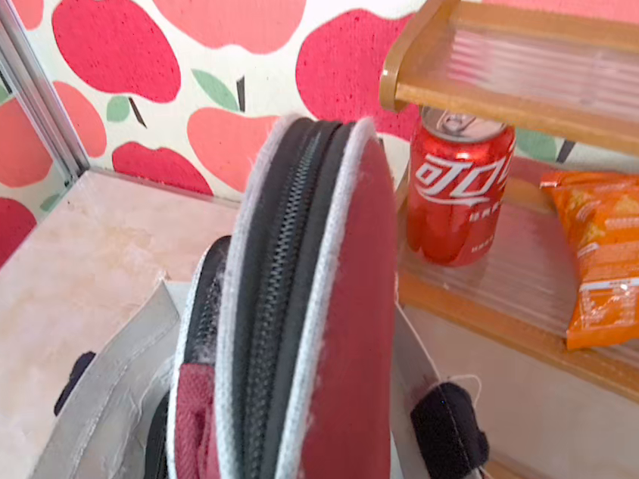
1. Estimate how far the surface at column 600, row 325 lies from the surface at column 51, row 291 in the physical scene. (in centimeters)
59cm.
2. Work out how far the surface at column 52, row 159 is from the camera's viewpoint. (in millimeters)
758mm.
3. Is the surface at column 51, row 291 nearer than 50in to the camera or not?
Yes.
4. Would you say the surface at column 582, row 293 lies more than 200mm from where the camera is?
Yes.
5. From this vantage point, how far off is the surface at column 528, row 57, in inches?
13in.
